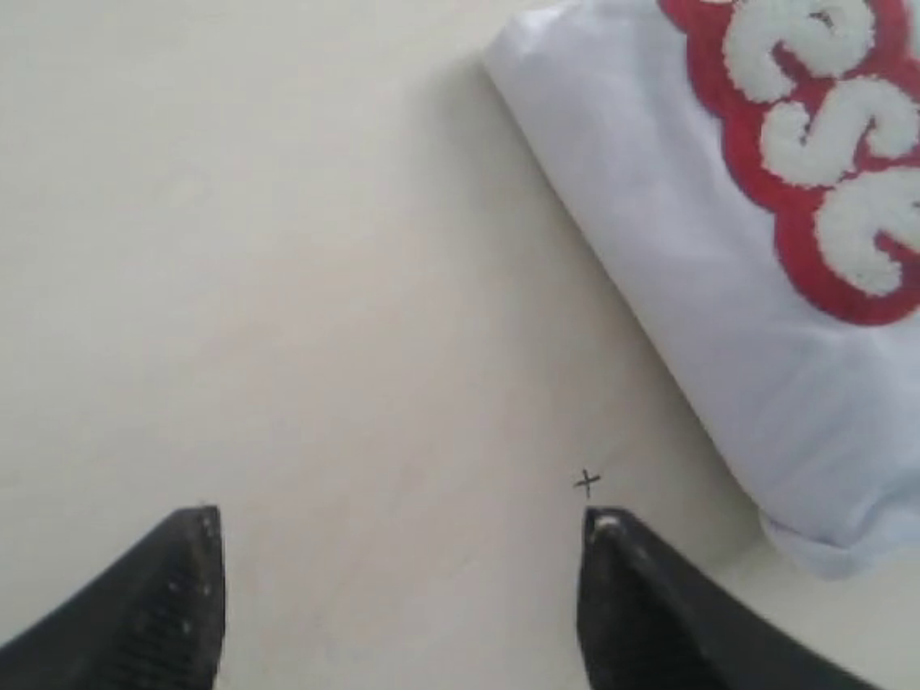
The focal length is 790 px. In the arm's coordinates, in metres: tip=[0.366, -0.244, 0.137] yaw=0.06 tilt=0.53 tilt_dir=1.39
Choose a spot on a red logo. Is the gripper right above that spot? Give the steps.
Red logo: at (810, 81)
Where the gripper would land: (338, 517)
Error right in the image ≈ 0.156 m
Error up in the image ≈ 0.148 m
Image right, in the arm's axes = (cos(yaw), sin(yaw)) = (cos(0.06), sin(0.06)) = (0.998, 0.060)
Image up, in the arm's axes = (-sin(yaw), cos(yaw)) = (-0.060, 0.998)
Move = error right × image right + error up × image up = 0.156 × (0.998, 0.060) + 0.148 × (-0.060, 0.998) = (0.147, 0.157) m
Goal = tip + move = (0.366, -0.244) + (0.147, 0.157) = (0.513, -0.087) m
Length of the move = √(0.147² + 0.157²) = 0.215 m
Lined up (within 0.02 m)? 0.215 ≥ 0.02, so no
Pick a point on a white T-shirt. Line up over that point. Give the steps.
White T-shirt: at (728, 149)
Where the gripper would land: (338, 517)
Error right in the image ≈ 0.128 m
Error up in the image ≈ 0.124 m
Image right, in the arm's axes = (cos(yaw), sin(yaw)) = (cos(0.06), sin(0.06)) = (0.998, 0.060)
Image up, in the arm's axes = (-sin(yaw), cos(yaw)) = (-0.060, 0.998)
Move = error right × image right + error up × image up = 0.128 × (0.998, 0.060) + 0.124 × (-0.060, 0.998) = (0.120, 0.131) m
Goal = tip + move = (0.366, -0.244) + (0.120, 0.131) = (0.486, -0.113) m
Length of the move = √(0.120² + 0.131²) = 0.178 m
Lined up already (within 0.02 m)? 0.178 ≥ 0.02, so no
